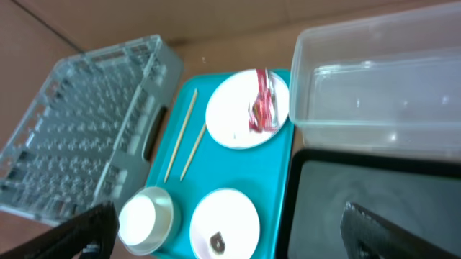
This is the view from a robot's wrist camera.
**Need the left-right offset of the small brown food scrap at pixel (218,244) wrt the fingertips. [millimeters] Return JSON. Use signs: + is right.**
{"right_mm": -18}

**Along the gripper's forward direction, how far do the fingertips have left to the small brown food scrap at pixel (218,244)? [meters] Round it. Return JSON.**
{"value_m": 0.20}

